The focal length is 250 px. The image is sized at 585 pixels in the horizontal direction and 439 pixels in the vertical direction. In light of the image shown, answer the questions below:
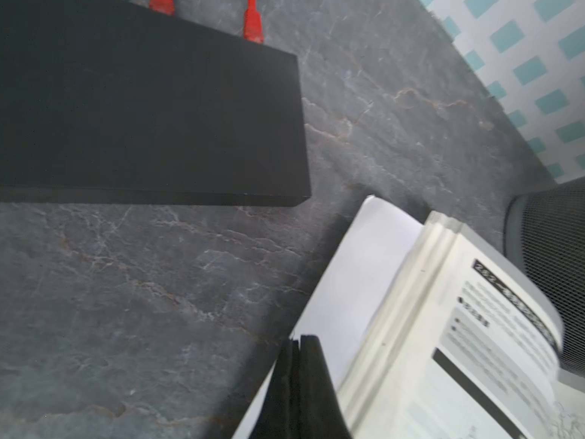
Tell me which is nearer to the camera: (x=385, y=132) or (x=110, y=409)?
(x=110, y=409)

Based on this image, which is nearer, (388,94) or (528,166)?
(388,94)

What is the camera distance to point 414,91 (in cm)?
27.8

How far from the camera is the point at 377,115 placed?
9.55 inches

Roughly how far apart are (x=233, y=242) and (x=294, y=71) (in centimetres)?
11.7

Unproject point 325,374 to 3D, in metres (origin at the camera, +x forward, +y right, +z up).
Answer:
(0.077, 0.010, -0.043)

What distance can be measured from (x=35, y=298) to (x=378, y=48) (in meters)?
0.326

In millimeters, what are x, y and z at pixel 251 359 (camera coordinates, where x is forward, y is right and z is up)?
(149, -23, -75)

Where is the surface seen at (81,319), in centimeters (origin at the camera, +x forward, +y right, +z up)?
(12.0, -9.8, -4.4)

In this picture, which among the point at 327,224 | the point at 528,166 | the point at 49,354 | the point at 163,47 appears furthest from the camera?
the point at 528,166

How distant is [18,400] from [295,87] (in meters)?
0.202

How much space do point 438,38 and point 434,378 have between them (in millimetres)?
378

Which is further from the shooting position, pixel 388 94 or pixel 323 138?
pixel 388 94

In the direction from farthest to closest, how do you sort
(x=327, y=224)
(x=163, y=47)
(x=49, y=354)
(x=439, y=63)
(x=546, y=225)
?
(x=439, y=63) > (x=546, y=225) > (x=327, y=224) > (x=163, y=47) > (x=49, y=354)

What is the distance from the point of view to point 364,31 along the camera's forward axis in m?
0.261

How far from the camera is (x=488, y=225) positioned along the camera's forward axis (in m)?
0.289

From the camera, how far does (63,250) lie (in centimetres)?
12.2

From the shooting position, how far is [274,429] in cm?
6.2

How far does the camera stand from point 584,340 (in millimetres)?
242

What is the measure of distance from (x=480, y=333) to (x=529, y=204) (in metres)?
0.240

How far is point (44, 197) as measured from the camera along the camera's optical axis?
4.48 inches

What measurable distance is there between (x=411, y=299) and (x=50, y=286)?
0.189 metres

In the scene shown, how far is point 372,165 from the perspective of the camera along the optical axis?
8.86 inches
